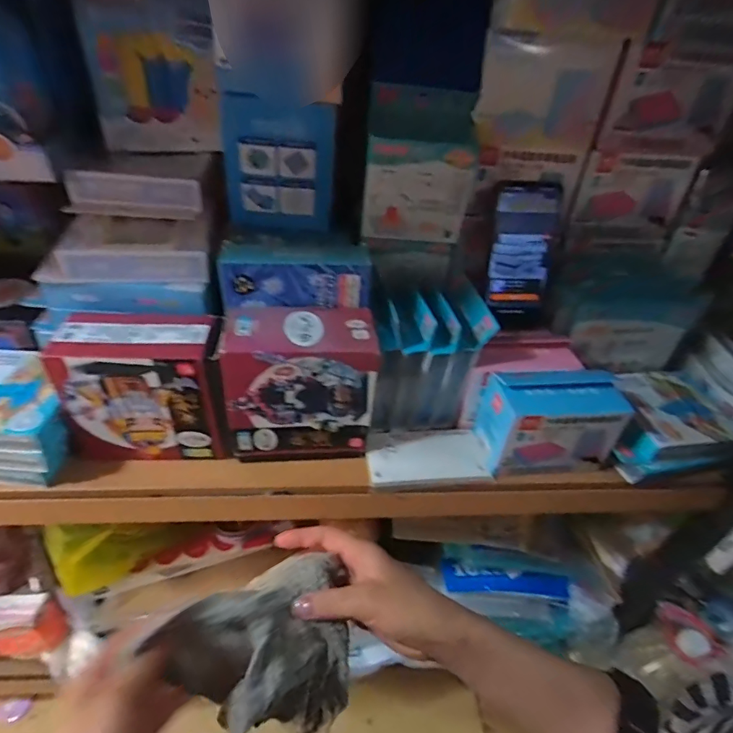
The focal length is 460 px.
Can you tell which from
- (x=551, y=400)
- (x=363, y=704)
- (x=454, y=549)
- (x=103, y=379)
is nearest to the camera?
(x=103, y=379)

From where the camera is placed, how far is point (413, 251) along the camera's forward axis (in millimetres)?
529

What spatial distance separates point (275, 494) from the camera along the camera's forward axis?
1.580 ft

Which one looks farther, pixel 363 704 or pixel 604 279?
pixel 363 704

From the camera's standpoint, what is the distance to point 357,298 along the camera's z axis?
461mm

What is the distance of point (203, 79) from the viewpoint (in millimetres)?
506

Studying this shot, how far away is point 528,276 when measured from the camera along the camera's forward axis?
552mm

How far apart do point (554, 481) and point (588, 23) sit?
1.445 ft

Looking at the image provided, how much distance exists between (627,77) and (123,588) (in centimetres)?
91.0

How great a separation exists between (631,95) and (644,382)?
0.317 metres

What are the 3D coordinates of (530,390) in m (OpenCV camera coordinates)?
(0.167, 0.025, 0.483)

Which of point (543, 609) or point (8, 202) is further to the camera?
point (543, 609)

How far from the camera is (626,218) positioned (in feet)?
1.835

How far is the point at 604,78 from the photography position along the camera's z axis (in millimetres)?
455

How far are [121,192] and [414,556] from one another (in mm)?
608

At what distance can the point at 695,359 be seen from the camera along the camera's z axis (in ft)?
1.994

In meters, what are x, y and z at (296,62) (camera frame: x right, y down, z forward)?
(-0.066, -0.282, 0.431)

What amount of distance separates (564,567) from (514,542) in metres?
0.082

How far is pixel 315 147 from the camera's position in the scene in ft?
1.557

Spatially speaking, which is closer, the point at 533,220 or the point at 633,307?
the point at 533,220

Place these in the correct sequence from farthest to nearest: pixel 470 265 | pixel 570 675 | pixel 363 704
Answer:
pixel 363 704 > pixel 470 265 > pixel 570 675

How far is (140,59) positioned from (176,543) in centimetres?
61.0

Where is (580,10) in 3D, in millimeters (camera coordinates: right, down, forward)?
(185, -309, 415)
